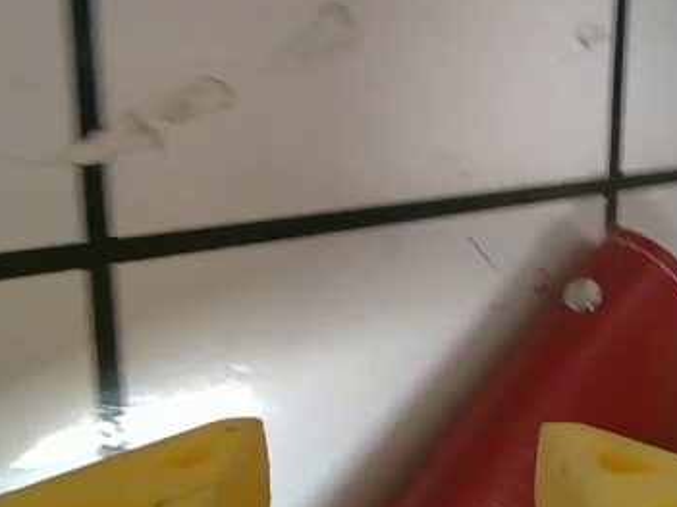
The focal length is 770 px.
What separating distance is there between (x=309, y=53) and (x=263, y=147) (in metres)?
0.02

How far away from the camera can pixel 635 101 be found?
5.88 inches

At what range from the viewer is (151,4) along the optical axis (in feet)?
0.34

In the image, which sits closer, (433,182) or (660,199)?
(433,182)

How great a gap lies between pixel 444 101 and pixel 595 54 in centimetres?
3.6

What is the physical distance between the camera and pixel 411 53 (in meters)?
0.12

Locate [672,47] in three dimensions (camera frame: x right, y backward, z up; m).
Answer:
(0.069, -0.150, 0.043)

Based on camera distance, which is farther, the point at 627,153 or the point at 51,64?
the point at 627,153

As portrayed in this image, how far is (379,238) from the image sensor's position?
0.13 meters

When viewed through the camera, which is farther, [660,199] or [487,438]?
[660,199]

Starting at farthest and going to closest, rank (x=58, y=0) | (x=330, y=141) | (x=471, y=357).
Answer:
(x=471, y=357)
(x=330, y=141)
(x=58, y=0)

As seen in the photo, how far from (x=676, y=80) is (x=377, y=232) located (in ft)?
0.25

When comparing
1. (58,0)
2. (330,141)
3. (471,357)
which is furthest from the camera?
(471,357)

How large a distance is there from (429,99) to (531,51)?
2.4 centimetres

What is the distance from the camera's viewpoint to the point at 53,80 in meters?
0.10

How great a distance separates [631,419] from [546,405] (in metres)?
0.02

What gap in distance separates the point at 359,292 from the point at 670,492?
68 mm

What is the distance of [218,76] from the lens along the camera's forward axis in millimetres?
112

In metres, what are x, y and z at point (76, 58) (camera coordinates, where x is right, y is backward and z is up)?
(-0.035, -0.103, 0.026)

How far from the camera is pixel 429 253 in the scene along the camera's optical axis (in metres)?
0.14

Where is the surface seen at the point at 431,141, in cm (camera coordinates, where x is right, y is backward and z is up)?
(1.6, -13.0, 1.9)

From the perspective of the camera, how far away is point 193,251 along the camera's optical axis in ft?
0.38

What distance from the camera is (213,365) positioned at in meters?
0.12
